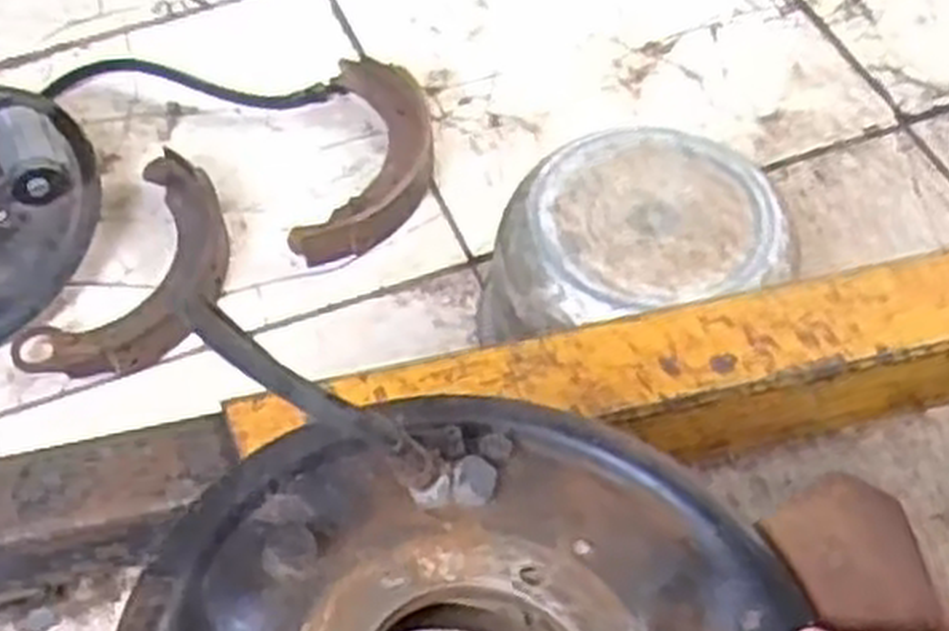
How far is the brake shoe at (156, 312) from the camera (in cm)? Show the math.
Edges: (190, 162), (29, 373)
Physical size parallel to the image plane ≈ 21.3 cm
Apparent size = sqrt((190 - 29)^2 + (373 - 162)^2) = 265 px
Focal length ≈ 1160 px
Depth = focal length * physical size / apparent size = 1160 * 21.3 / 265 = 93.2 cm
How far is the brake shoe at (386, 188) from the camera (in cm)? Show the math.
Edges: (373, 59), (314, 266)
Physical size parallel to the image plane ≈ 18.4 cm
Apparent size = sqrt((373 - 314)^2 + (266 - 59)^2) = 215 px
Depth = focal length * physical size / apparent size = 1160 * 18.4 / 215 = 99.3 cm
